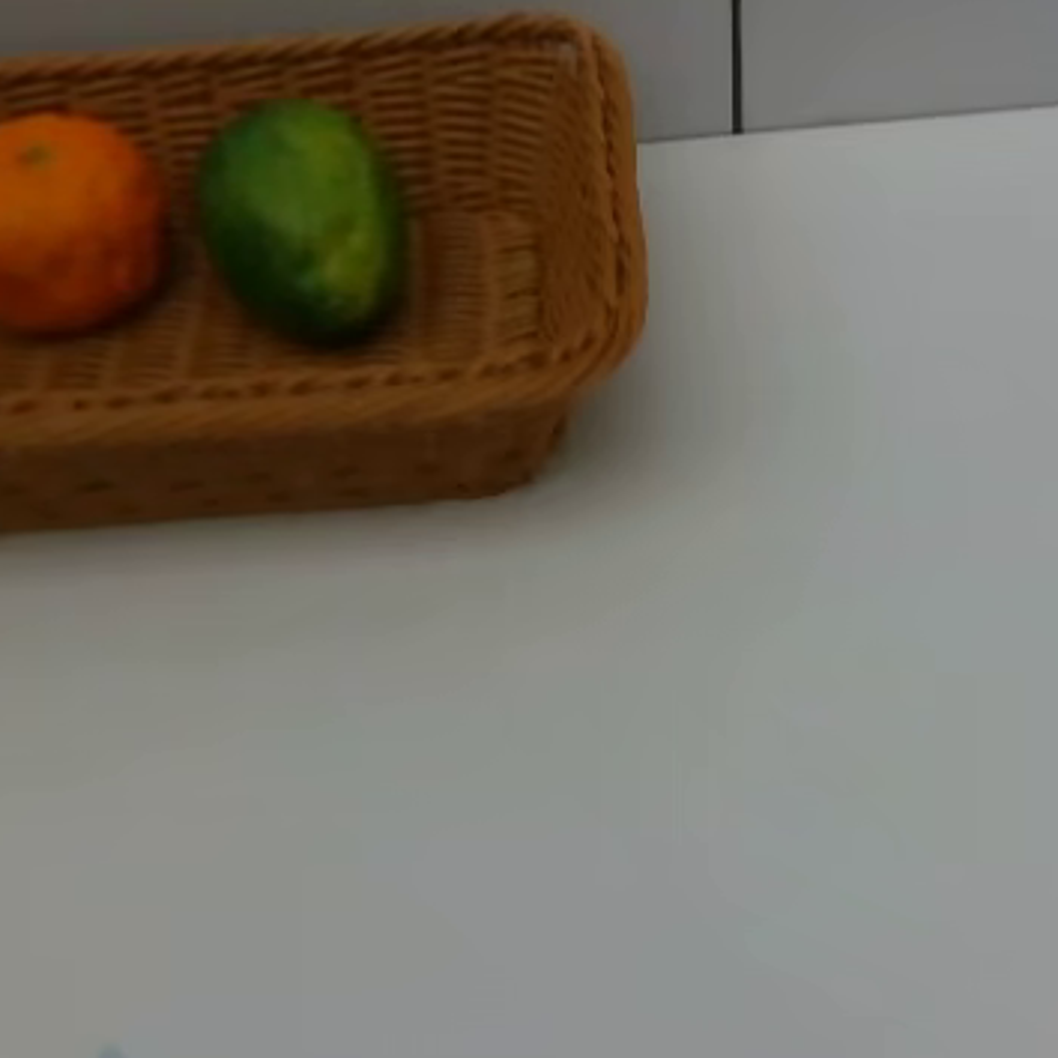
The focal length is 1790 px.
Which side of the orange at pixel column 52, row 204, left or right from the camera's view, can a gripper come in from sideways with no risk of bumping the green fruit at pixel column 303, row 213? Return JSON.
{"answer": "left"}
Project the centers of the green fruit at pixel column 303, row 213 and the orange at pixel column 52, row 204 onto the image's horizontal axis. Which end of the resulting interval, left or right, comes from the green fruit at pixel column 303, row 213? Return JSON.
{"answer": "right"}
